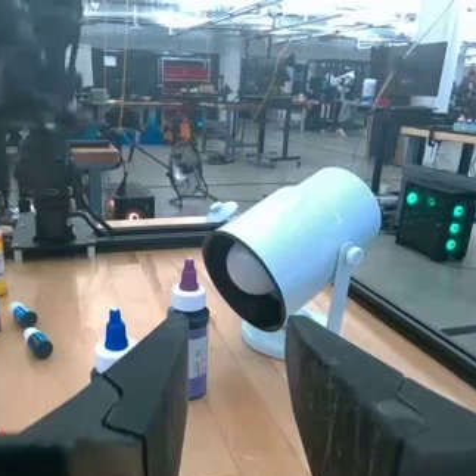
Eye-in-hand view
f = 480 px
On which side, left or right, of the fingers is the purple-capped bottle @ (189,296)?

Left

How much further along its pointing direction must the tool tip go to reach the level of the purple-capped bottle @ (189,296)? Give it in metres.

0.25 m

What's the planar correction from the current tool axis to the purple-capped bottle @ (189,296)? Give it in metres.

0.02 m left, 0.10 m down

